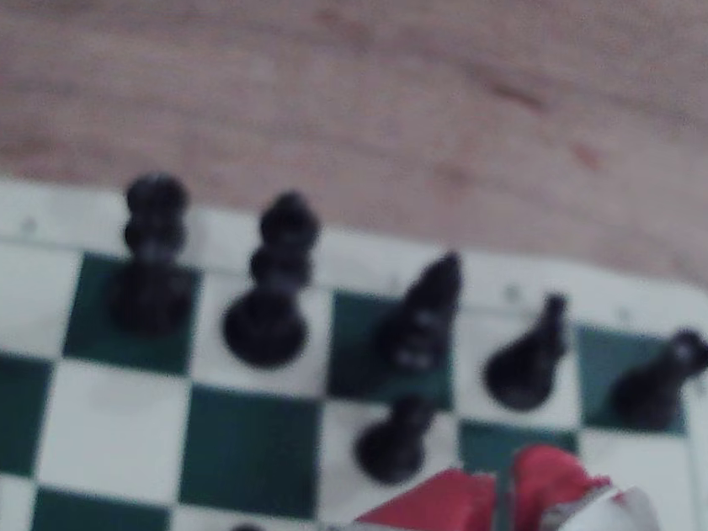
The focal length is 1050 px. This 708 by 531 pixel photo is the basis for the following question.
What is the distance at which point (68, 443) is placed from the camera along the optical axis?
263 millimetres

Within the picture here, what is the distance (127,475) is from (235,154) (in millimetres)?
118

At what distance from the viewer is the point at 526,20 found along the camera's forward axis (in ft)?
1.332

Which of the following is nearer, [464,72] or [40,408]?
[40,408]

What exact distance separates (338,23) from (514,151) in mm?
83

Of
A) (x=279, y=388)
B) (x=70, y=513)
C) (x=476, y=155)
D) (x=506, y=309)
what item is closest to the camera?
(x=70, y=513)

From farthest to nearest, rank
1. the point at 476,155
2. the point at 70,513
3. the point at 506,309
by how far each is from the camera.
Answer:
the point at 476,155 → the point at 506,309 → the point at 70,513

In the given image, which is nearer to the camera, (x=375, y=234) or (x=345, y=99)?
(x=375, y=234)

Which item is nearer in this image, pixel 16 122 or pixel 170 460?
pixel 170 460

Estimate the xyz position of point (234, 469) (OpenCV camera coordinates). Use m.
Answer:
(-0.032, 0.054, 0.270)

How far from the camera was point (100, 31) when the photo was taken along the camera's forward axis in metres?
0.356

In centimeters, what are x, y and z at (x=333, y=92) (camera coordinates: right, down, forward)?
(-0.7, -6.1, 36.0)

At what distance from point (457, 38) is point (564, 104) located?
4.9 cm

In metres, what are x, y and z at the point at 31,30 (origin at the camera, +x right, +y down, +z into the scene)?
(-0.117, -0.084, 0.350)

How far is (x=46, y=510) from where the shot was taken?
251 mm

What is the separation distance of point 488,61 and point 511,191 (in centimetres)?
6.4

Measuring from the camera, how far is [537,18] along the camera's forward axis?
16.12 inches

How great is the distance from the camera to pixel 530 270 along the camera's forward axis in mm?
329

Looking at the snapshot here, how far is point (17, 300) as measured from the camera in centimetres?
28.5

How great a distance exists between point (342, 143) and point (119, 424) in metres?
0.127

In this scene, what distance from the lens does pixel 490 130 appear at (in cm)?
36.4

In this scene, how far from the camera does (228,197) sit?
0.324 m

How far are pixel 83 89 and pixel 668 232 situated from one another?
0.208m
